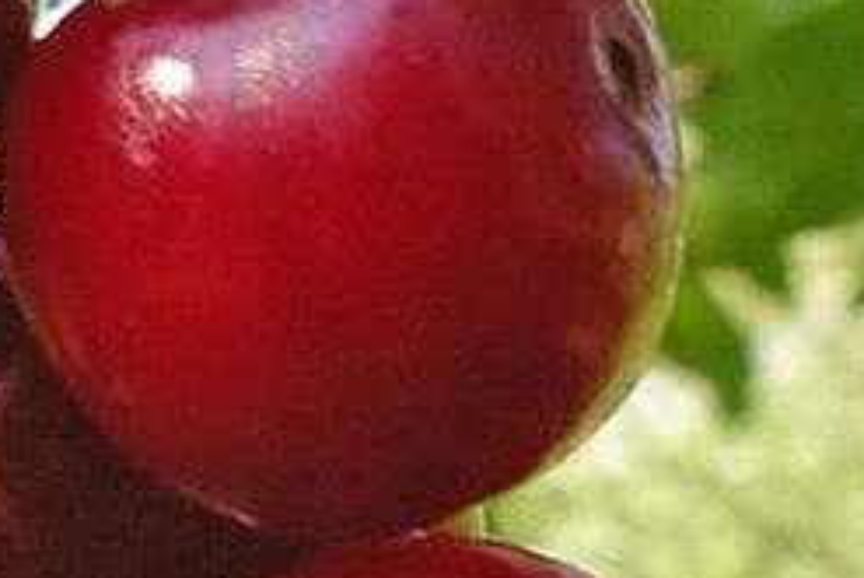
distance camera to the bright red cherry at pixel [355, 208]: 0.152 m.
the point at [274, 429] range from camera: 0.155 m.
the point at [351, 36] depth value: 0.152 m.
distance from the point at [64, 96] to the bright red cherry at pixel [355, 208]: 0.010 m.
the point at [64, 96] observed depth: 0.156 m.
